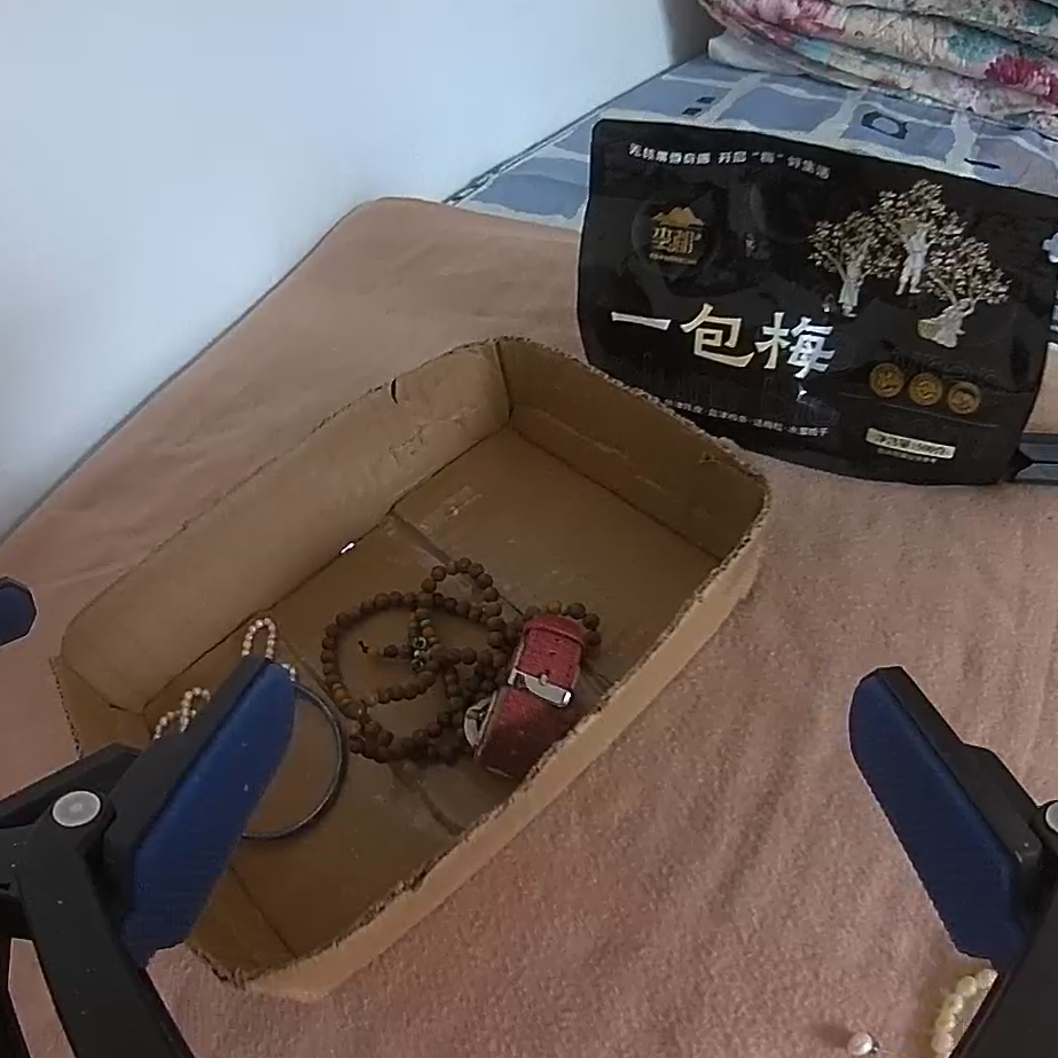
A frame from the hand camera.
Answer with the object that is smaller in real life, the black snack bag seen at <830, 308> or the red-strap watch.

The red-strap watch.

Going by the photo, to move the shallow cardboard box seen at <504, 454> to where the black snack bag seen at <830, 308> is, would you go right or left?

Right.

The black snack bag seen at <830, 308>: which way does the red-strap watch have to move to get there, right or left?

Right.

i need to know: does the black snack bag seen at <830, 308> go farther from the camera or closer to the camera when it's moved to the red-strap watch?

Closer.

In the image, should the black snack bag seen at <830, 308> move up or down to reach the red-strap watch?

Down.

